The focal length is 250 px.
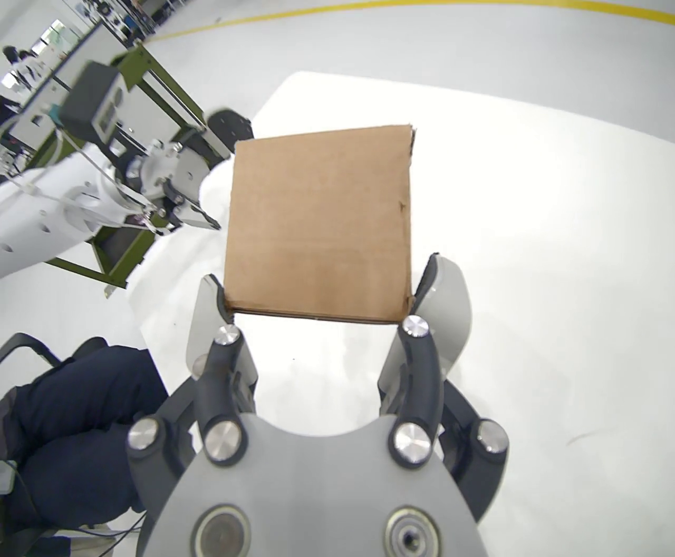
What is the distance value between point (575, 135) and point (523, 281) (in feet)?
0.590

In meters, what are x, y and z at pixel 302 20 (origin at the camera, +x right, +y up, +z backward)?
(-0.192, 1.917, -1.839)

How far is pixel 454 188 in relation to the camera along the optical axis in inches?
11.41

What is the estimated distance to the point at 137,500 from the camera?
0.468m

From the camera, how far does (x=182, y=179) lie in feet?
0.914

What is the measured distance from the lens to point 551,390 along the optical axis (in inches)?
7.61

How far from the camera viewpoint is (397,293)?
3.74 inches

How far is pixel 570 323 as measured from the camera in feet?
0.665

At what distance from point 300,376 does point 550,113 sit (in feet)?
1.387

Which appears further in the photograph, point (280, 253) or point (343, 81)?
point (343, 81)

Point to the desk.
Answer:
(528, 210)

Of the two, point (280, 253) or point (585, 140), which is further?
point (585, 140)

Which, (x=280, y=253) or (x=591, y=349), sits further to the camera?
(x=591, y=349)

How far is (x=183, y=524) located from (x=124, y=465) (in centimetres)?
67.8

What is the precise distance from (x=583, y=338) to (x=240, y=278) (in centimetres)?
27.4

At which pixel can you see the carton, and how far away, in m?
(319, 226), 0.103 m

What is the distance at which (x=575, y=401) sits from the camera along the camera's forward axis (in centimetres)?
18.3

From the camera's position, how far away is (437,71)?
111.5 cm

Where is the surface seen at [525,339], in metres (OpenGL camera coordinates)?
(0.176, -0.064, -0.214)
